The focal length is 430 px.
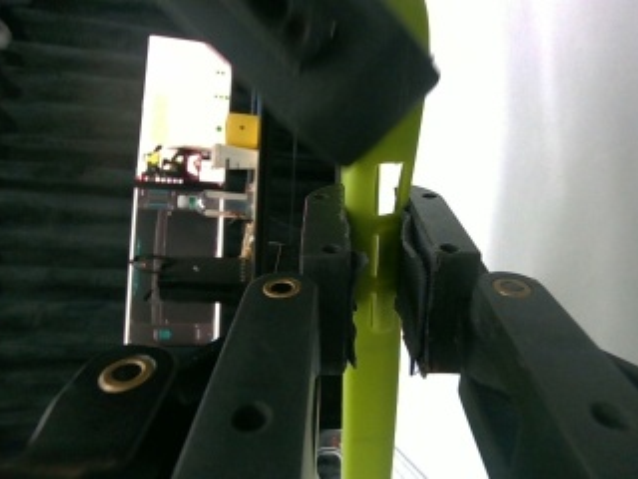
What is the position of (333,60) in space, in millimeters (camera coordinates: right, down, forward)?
(2, -27, 66)

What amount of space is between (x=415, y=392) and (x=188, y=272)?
1090 mm

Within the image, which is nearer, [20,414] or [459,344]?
[459,344]

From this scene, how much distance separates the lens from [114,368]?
0.062m

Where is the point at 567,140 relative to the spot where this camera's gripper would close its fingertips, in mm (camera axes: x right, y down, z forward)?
(86, -47, 60)

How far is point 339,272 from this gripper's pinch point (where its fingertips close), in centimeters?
3.2

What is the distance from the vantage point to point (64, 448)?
0.050 metres

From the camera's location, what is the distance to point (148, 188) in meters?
1.702

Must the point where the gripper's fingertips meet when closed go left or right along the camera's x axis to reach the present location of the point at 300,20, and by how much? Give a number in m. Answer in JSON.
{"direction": "left", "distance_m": 0.019}

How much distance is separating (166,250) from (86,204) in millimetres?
494

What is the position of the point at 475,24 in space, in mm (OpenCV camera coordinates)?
(92, -126, 248)

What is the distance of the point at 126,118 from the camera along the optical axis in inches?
75.36

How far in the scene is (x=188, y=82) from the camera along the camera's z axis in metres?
1.776

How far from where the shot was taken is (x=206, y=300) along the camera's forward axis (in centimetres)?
133.5

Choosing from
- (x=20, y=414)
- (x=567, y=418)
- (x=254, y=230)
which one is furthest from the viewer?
(x=20, y=414)

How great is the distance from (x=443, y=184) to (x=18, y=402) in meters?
2.135

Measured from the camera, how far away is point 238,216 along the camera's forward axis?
1.456 metres

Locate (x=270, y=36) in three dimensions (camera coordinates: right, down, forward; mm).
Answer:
(-7, -30, 65)

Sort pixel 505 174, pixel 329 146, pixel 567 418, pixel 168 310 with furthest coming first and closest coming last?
pixel 168 310, pixel 505 174, pixel 329 146, pixel 567 418

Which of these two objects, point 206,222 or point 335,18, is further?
point 206,222

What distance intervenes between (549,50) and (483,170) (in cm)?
6.8

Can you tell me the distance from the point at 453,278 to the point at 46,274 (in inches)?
83.46

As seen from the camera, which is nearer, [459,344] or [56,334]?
[459,344]

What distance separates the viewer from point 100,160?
1.894 metres

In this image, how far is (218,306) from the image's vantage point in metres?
1.653

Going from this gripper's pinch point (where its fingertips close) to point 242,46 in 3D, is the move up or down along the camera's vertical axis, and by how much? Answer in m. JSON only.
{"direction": "up", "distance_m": 0.036}
